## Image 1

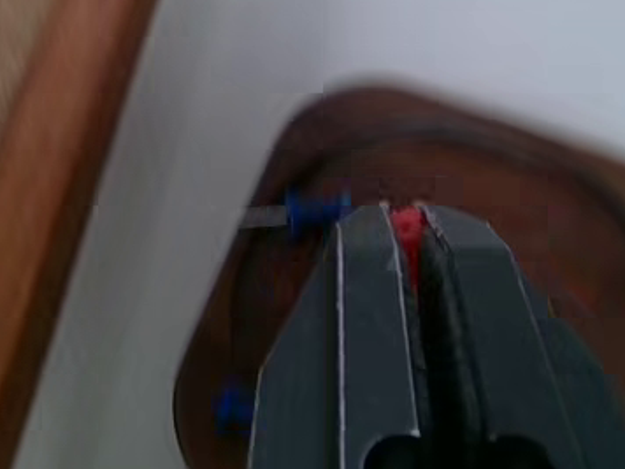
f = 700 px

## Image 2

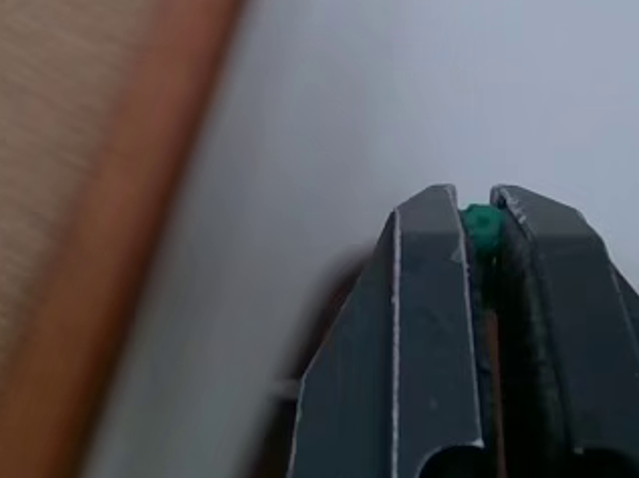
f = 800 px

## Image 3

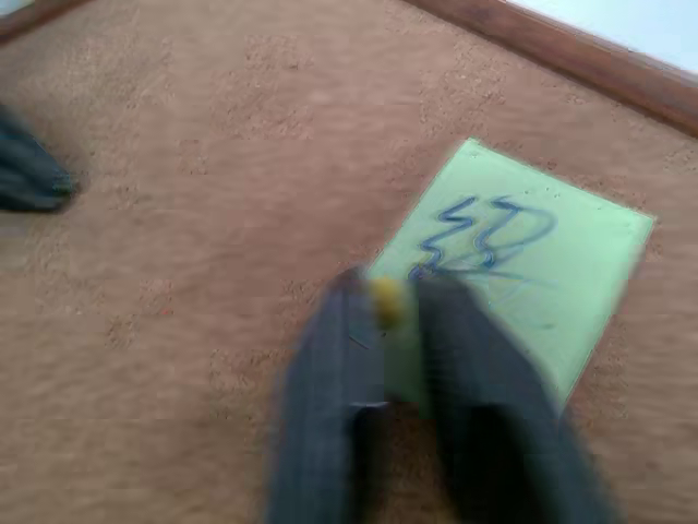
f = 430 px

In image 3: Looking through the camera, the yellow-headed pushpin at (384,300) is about 9.9 centimeters away.
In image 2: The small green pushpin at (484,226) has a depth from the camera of 9.0 centimeters.
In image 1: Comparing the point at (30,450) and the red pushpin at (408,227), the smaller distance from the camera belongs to the red pushpin at (408,227).
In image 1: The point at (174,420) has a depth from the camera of 13.5 centimeters.
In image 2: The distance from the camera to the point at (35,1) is 21.0 centimeters.
